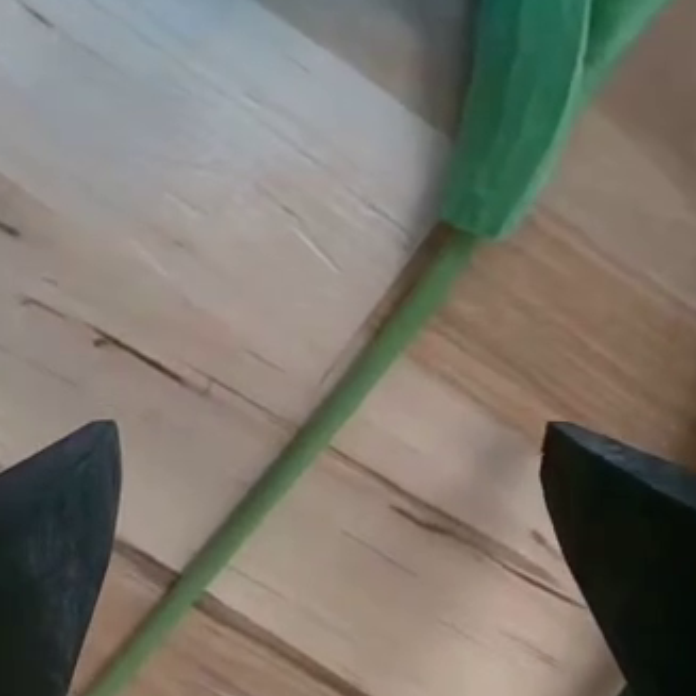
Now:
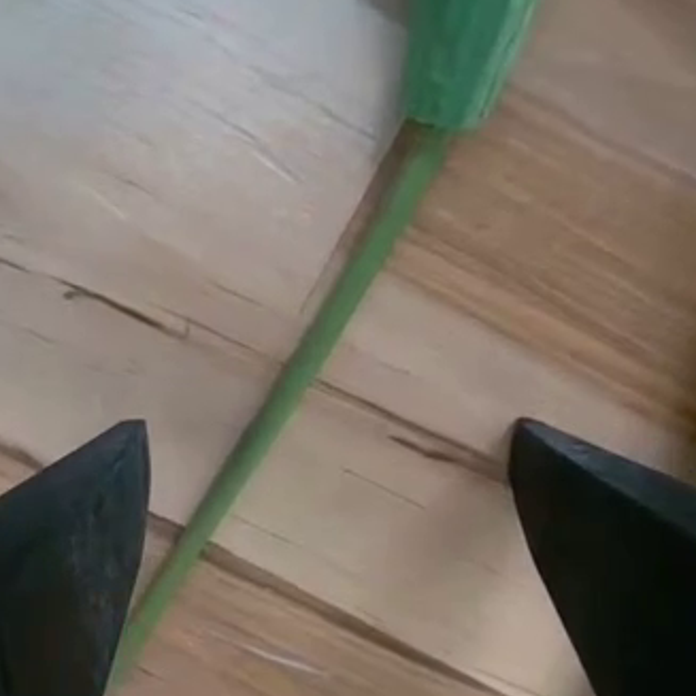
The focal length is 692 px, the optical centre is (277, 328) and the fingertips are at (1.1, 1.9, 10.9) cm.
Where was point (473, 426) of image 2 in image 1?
[469, 503]
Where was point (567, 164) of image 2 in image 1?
[578, 278]
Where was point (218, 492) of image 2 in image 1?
[218, 544]
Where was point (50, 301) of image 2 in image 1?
[78, 346]
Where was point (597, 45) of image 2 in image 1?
[615, 180]
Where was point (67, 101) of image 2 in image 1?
[126, 164]
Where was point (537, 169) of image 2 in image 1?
[552, 278]
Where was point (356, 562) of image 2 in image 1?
[344, 621]
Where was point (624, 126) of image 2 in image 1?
[631, 251]
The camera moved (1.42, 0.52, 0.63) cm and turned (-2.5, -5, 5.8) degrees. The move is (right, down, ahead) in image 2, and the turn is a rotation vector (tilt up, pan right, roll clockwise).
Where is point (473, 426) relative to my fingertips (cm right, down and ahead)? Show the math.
In image 1: (469, 503)
Lens distortion: small
Corrected for the turn = (469, 503) rotated by (2.5, 5, -5.8) degrees = (549, 452)
Disparity in x = 549 - 473 = 76 px
Pixels from centre = 549 - 277 = 272 px
Depth = (focal length * move right - pixels from centre * move ahead) / disparity = (692 * 1.42 - 272 * 0.63) / 76 = (982.64 - 171.36) / 76 = 811.28 / 76 = 10.7 cm
Right of the camera = (x - centre x) * depth / focal length = (473 - 277) * 10.7 / 692 = 3.0 cm
Down from the camera = (y - centre y) * depth / focal length = (426 - 328) * 10.7 / 692 = 1.5 cm
From the fingertips = (right, down, depth) - fingertips = (3.0, 1.5, 10.7) - (1.1, 1.9, 10.9) = (1.9, -0.4, -0.2) cm
Between the fingers? yes
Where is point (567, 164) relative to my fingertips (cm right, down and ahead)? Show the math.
In image 1: (578, 278)
Lens distortion: small
Corrected for the turn = (578, 278) rotated by (2.5, 5, -5.8) degrees = (646, 210)
Disparity in x = 646 - 567 = 79 px
Pixels from centre = 646 - 277 = 369 px
Depth = (focal length * move right - pixels from centre * move ahead) / disparity = (692 * 1.42 - 369 * 0.63) / 79 = (982.64 - 232.47) / 79 = 750.17 / 79 = 9.5 cm
Right of the camera = (x - centre x) * depth / focal length = (567 - 277) * 9.5 / 692 = 4.0 cm
Down from the camera = (y - centre y) * depth / focal length = (164 - 328) * 9.5 / 692 = -2.3 cm
From the fingertips = (right, down, depth) - fingertips = (4.0, -2.3, 9.5) - (1.1, 1.9, 10.9) = (2.9, -4.2, -1.4) cm
Between the fingers? no
